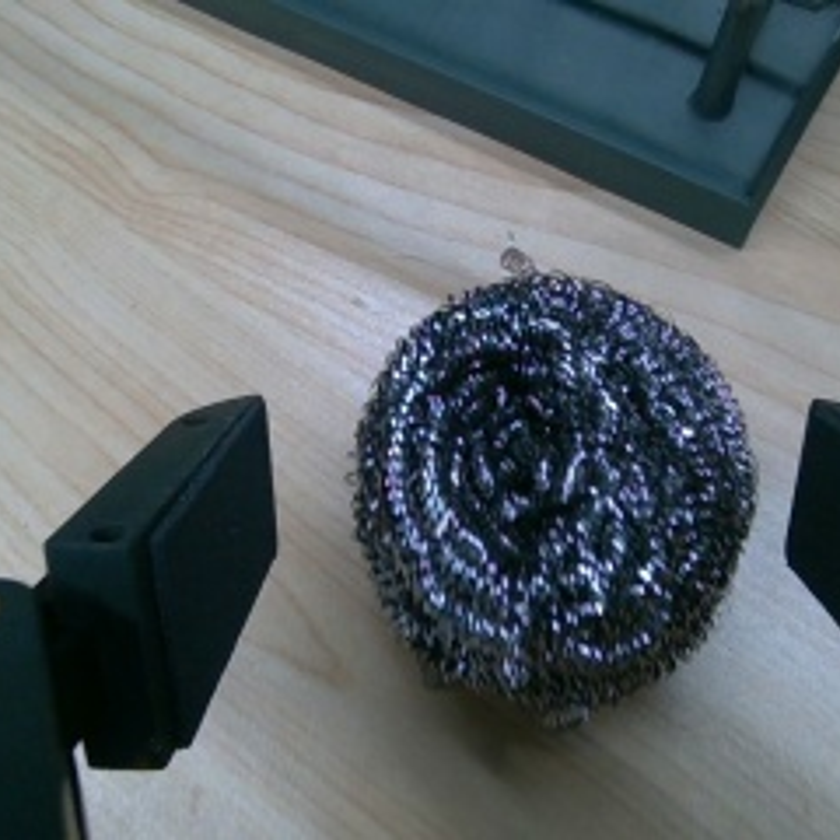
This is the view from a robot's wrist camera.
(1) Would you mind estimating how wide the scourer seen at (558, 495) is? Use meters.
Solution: 0.060 m
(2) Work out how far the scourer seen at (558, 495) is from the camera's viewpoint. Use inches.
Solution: 4.2 in
